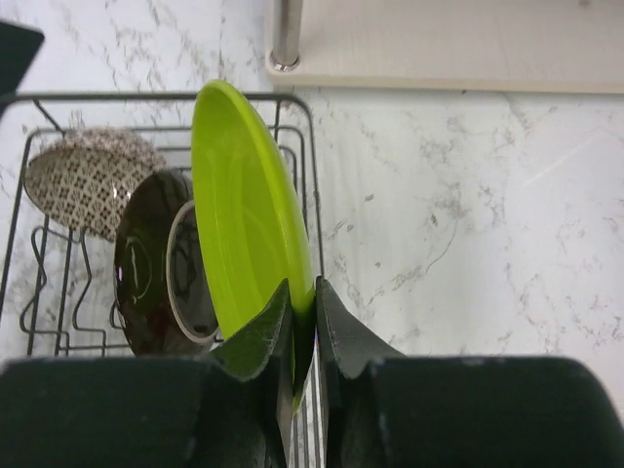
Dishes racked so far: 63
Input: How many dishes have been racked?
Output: 63 dishes
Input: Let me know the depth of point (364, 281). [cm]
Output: Around 38.8 cm.
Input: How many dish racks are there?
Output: one
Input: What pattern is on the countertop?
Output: grey marble veining
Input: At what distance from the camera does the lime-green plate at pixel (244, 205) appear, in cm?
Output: Roughly 21.5 cm from the viewpoint.
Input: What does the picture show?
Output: A black gripper holds a bright green plate at a wire dish rack with other dishes in it, on a marbled surface.
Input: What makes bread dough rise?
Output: yeast
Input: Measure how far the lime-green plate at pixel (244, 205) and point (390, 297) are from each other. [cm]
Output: About 22.3 cm.
